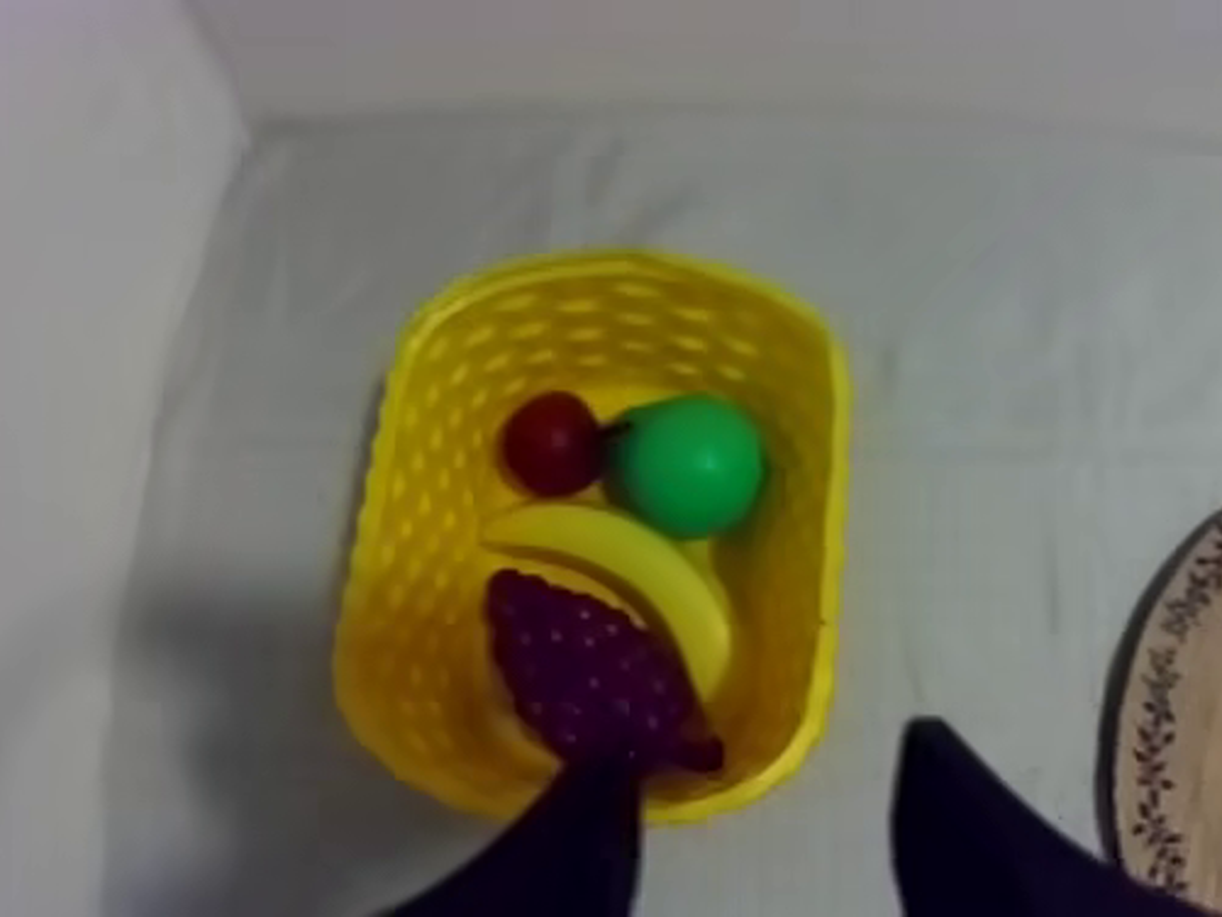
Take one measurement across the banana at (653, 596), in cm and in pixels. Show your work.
True size ≈ 11.8 cm
Edge pixels: (528, 505), (731, 653)
Size in pixels = sqrt((731 - 528)^2 + (653 - 505)^2) = 251 px
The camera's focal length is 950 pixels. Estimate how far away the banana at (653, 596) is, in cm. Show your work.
Distance from the camera = focal length * true size / size in pixels = 950 * 11.8 / 251 = 44.7 cm
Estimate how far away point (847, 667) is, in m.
0.45
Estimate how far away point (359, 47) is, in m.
0.52
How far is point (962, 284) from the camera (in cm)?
51.4
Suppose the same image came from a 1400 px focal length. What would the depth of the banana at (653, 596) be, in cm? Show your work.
Distance from the camera = focal length * true size / size in pixels = 1400 * 11.8 / 251 = 65.8 cm
